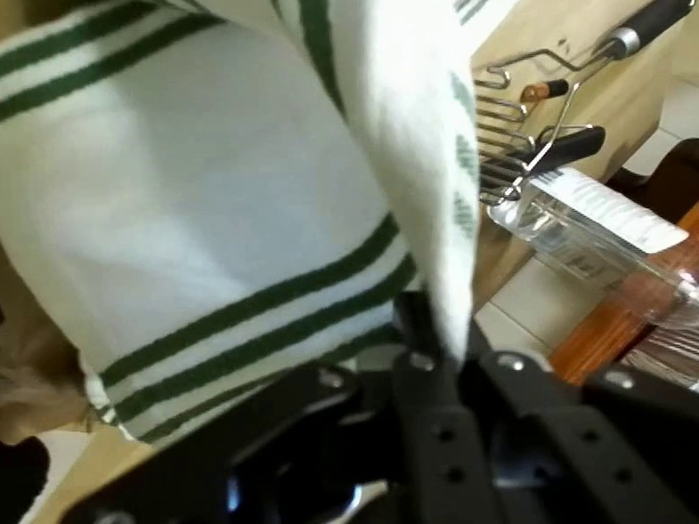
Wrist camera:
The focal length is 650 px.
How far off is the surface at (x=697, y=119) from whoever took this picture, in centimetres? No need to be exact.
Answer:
89 centimetres
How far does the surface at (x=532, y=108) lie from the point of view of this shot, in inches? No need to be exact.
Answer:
21 inches
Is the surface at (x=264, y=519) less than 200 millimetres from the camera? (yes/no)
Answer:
yes
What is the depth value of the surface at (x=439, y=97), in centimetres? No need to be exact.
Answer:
13 centimetres
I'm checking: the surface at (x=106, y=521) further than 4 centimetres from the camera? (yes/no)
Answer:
yes
